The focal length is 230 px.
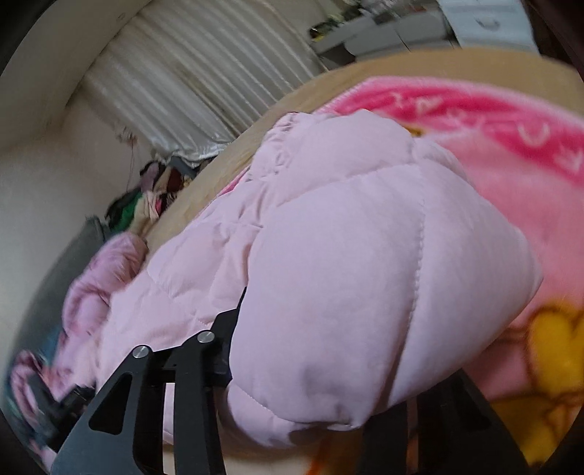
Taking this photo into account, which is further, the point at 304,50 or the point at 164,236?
the point at 304,50

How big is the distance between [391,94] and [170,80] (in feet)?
8.184

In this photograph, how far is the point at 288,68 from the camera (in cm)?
195.9

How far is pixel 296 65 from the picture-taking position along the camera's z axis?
1.946 meters

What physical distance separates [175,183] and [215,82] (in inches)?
46.52

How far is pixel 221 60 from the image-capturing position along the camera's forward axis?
5.693 feet

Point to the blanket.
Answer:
(529, 204)

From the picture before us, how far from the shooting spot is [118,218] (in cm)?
150.4

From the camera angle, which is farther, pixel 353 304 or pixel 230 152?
pixel 230 152

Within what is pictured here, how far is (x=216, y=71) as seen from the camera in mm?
1798

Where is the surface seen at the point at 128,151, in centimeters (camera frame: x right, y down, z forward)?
(-193.7, -106.3, 201.7)

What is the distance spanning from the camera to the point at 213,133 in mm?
2141

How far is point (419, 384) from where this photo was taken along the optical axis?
0.135 ft

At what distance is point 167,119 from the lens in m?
1.938

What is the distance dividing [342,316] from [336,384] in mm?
18

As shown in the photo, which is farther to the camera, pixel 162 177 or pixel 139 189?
pixel 162 177

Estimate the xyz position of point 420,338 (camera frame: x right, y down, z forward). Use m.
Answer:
(0.031, 0.023, 0.043)

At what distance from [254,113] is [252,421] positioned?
2.595m
